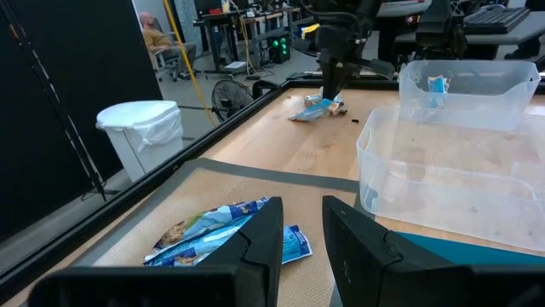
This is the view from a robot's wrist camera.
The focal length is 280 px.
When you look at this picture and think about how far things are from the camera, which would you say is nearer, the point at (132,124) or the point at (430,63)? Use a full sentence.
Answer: When the point at (132,124) and the point at (430,63) are compared by distance to the camera, the closer is the point at (430,63).
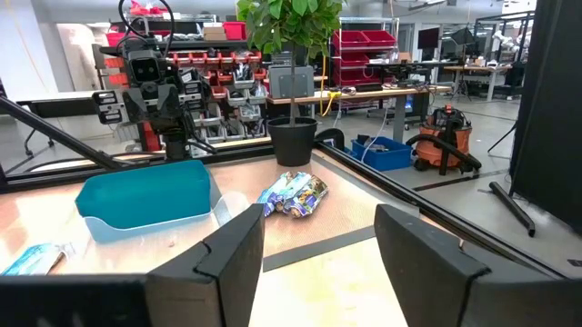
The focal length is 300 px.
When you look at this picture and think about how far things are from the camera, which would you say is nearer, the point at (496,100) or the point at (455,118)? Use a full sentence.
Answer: When the point at (496,100) and the point at (455,118) are compared by distance to the camera, the closer is the point at (455,118).
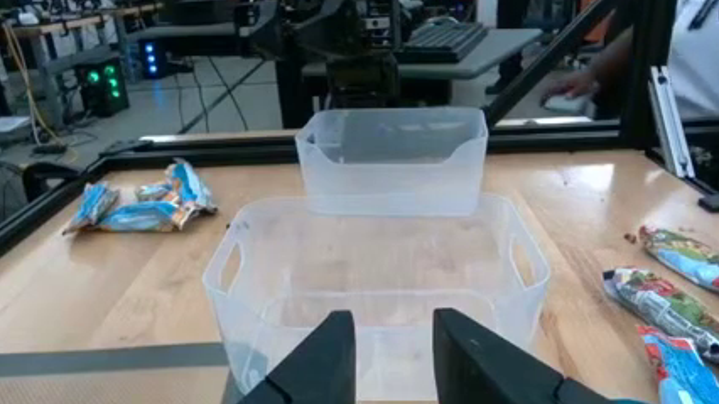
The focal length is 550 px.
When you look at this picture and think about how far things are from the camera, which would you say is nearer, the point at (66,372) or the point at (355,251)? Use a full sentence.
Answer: When the point at (66,372) and the point at (355,251) are compared by distance to the camera, the closer is the point at (66,372).
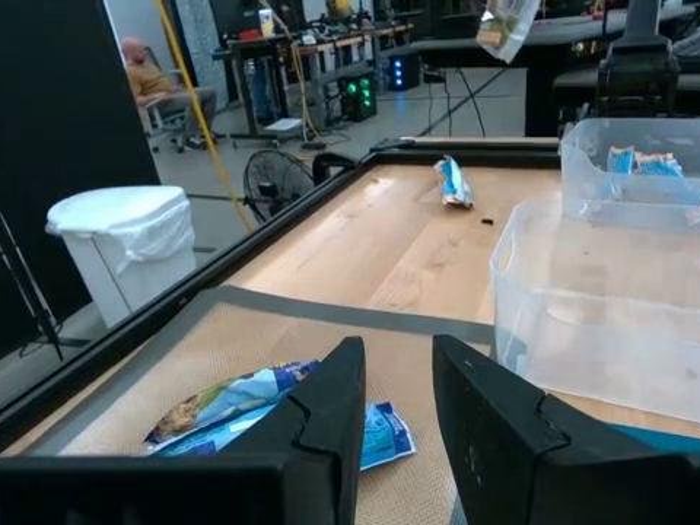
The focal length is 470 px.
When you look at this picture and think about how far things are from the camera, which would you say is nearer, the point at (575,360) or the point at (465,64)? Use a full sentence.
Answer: When the point at (575,360) and the point at (465,64) are compared by distance to the camera, the closer is the point at (575,360).
